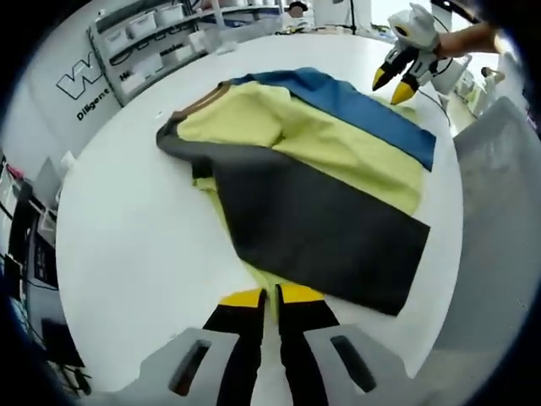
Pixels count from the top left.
Please report the distance between the lens and the spot at pixel x=319, y=185.
A: 16.0cm B: 26.8cm
A
Please give distance of the spot at pixel x=302, y=145 from the spot at pixel x=385, y=159.
A: 41.0cm B: 9.5cm C: 19.7cm D: 85.0cm
B
Depth reading at the spot at pixel x=125, y=162?
A: 24.8cm B: 111.0cm C: 52.5cm
A
At what distance from the camera does the spot at pixel x=246, y=277 appear?
A: 8.4cm B: 12.7cm
B
If I'm looking through this camera, how far away is the spot at pixel x=385, y=159?
A: 5.7cm B: 9.8cm C: 16.8cm
C
Estimate the distance between the camera and the spot at pixel x=162, y=151.
A: 32.9cm B: 23.4cm
B
Report the depth value at the spot at pixel x=157, y=276.
A: 3.4cm B: 13.4cm C: 26.7cm D: 6.7cm
B
